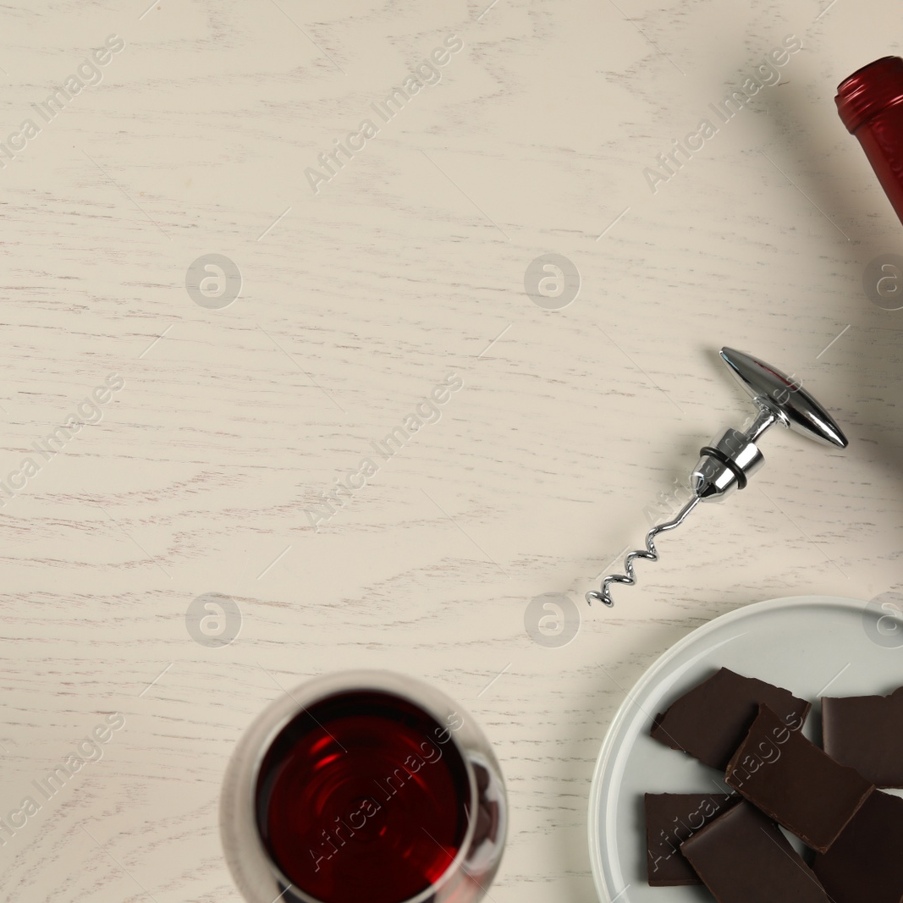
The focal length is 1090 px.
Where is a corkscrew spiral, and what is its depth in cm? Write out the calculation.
Location: (737, 451)
Endpoints: (591, 602), (800, 381)
Span in pixels = √((800 - 591)² + (602 - 381)²) = 304 px
True span ≈ 11.8 cm
Distance = focal length × true span / span in pixels = 1090 × 11.8 / 304 = 42.3 cm
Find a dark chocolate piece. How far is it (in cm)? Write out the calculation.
Location: (722, 715)
Endpoints: (652, 735), (803, 699)
Span in pixels = √((803 - 652)² + (735 - 699)²) = 155 px
True span ≈ 6.0 cm
Distance = focal length × true span / span in pixels = 1090 × 6.0 / 155 = 42.2 cm
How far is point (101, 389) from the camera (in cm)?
44.5
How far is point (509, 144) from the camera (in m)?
0.459
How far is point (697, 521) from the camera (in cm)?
44.4
